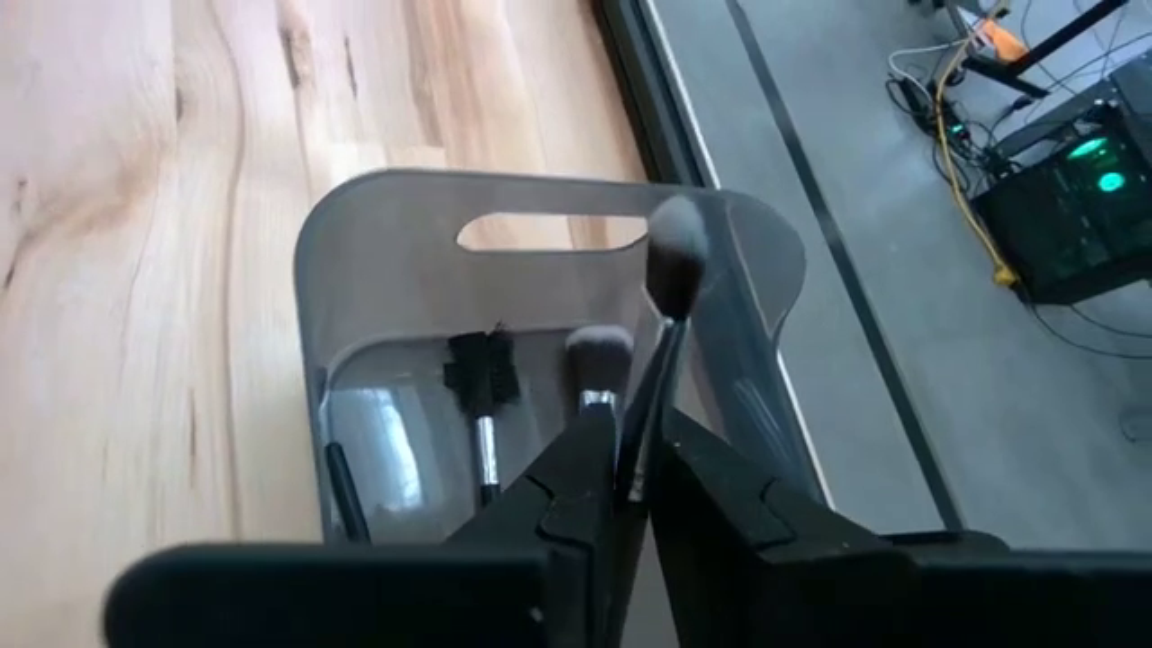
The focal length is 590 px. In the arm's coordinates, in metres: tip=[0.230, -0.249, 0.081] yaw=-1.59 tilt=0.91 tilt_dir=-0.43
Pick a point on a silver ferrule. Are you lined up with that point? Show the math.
Silver ferrule: at (486, 425)
Spot straight below the gripper: (474, 500)
Offset right in the image ≈ 0.002 m
Offset up in the image ≈ 0.023 m
Image right, in the arm's axes = (cos(yaw), sin(yaw)) = (cos(-1.59), sin(-1.59)) = (-0.019, -1.000)
Image up, in the arm's axes = (-sin(yaw), cos(yaw)) = (1.000, -0.019)
Move = offset right * image right + offset up * image up = 0.002 * (-0.019, -1.000) + 0.023 * (1.000, -0.019) = (0.023, -0.002) m
Target = tip + move = (0.230, -0.249) + (0.023, -0.002) = (0.253, -0.251) m
Distance to move = sqrt(0.023^2 + (-0.002)^2) = 0.023 m
Lined up (within 0.02 m)? 0.023 >= 0.02, so no
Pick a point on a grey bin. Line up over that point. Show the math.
Grey bin: at (398, 290)
Spot straight below the gripper: (474, 500)
Offset right in the image ≈ -0.035 m
Offset up in the image ≈ 0.054 m
Image right, in the arm's axes = (cos(yaw), sin(yaw)) = (cos(-1.59), sin(-1.59)) = (-0.019, -1.000)
Image up, in the arm's axes = (-sin(yaw), cos(yaw)) = (1.000, -0.019)
Move = offset right * image right + offset up * image up = -0.035 * (-0.019, -1.000) + 0.054 * (1.000, -0.019) = (0.055, 0.034) m
Target = tip + move = (0.230, -0.249) + (0.055, 0.034) = (0.285, -0.215) m
Distance to move = sqrt(0.055^2 + 0.034^2) = 0.065 m
Lined up already (within 0.02 m)? 0.065 >= 0.02, so no
